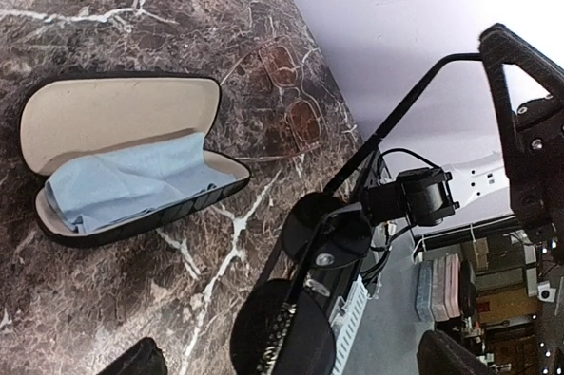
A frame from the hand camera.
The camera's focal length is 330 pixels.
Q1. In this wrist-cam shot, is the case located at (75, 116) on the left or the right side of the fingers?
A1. Left.

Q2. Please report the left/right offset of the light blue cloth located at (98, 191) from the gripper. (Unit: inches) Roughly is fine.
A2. Left 4 in.

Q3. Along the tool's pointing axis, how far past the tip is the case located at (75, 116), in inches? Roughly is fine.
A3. Around 4 in.

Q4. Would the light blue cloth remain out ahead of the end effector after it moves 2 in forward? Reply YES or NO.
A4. YES.

